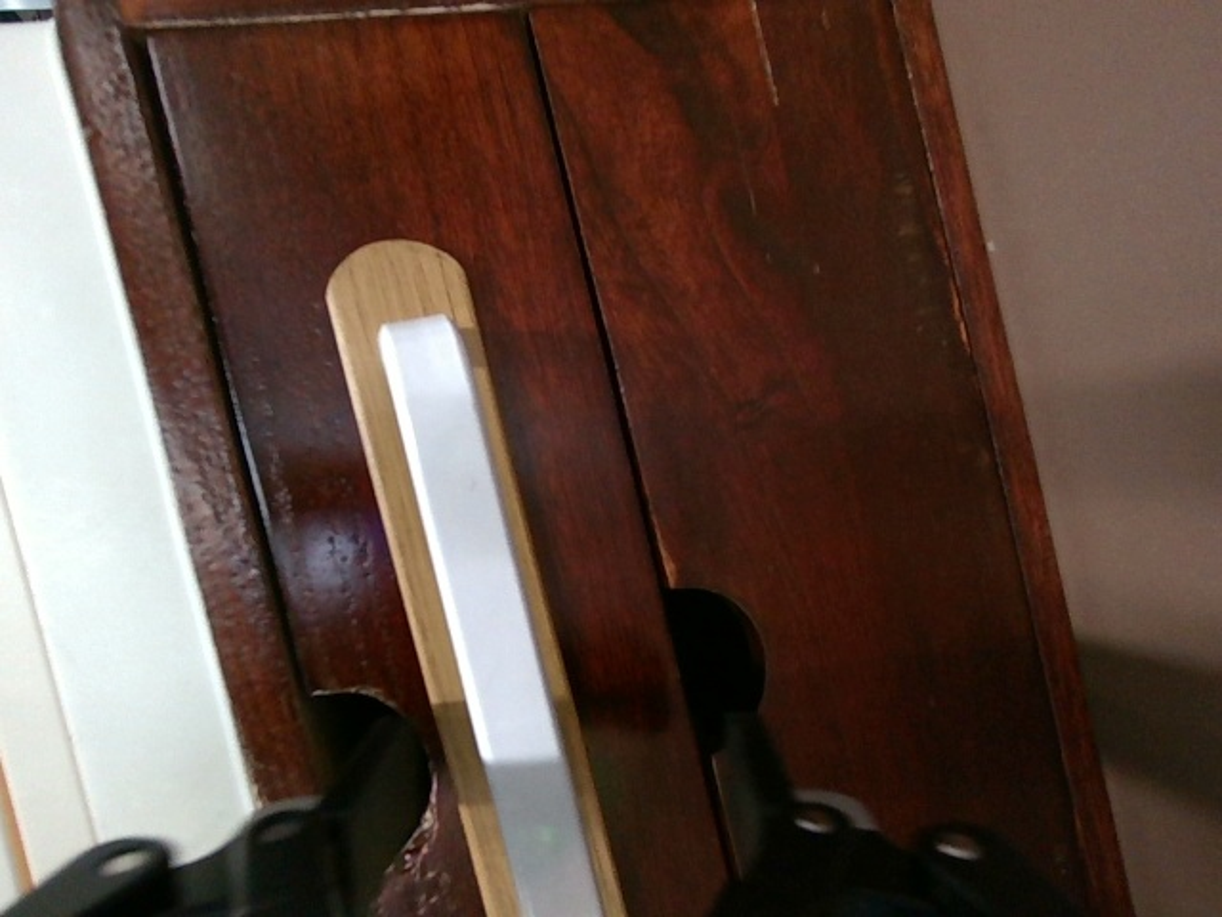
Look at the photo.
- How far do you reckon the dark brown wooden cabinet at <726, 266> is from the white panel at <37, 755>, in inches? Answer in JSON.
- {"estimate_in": 6.8}
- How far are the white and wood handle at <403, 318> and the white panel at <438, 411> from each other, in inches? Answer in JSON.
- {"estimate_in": 1.4}
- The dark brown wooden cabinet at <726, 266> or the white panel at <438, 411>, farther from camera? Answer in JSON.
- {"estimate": "dark brown wooden cabinet"}
